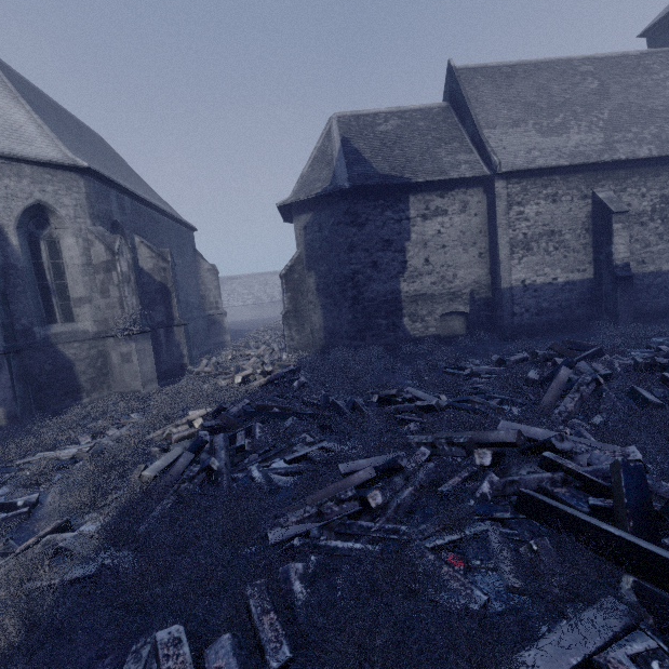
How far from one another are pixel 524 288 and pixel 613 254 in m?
3.39

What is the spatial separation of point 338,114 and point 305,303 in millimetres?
9747

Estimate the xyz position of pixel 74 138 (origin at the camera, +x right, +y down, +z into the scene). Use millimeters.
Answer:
(-9765, -7348, 12876)

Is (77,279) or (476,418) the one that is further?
(77,279)

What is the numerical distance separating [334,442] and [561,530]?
388 cm

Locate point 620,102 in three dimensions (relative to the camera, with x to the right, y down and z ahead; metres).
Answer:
(13.19, -10.71, 15.74)

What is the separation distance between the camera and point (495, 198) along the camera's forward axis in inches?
559

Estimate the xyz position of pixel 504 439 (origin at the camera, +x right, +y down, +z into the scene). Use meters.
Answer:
(2.30, 1.41, 4.70)

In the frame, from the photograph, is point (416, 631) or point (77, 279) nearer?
point (416, 631)

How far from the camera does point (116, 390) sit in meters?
11.5

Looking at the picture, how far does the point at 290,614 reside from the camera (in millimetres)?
2903

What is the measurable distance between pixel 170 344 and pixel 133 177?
30.5 feet

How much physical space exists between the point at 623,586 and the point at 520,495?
117 cm

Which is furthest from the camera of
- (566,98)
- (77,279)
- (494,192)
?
(566,98)

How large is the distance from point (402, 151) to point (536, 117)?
629 centimetres

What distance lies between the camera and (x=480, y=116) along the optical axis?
1547 centimetres

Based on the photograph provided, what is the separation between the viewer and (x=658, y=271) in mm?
14858

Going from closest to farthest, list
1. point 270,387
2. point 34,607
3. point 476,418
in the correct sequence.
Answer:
point 34,607 < point 476,418 < point 270,387

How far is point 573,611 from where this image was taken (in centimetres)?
266

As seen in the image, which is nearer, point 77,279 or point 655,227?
point 77,279

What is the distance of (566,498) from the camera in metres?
3.69

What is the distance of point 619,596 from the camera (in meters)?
2.74

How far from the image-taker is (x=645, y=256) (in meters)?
14.8
